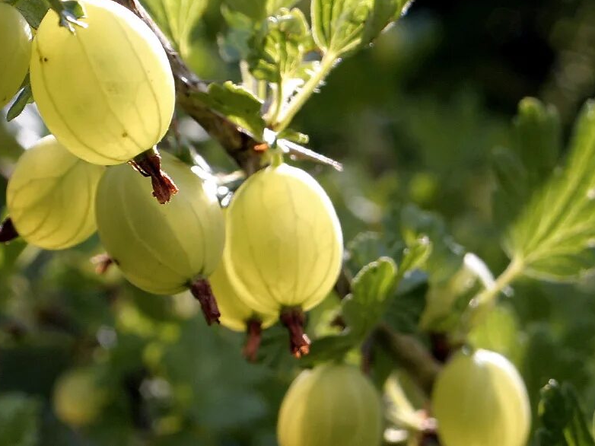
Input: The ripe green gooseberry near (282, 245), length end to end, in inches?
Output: 1.0in.
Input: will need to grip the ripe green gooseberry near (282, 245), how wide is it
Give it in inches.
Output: 0.6in.
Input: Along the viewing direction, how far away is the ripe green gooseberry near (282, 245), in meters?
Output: 0.189m.
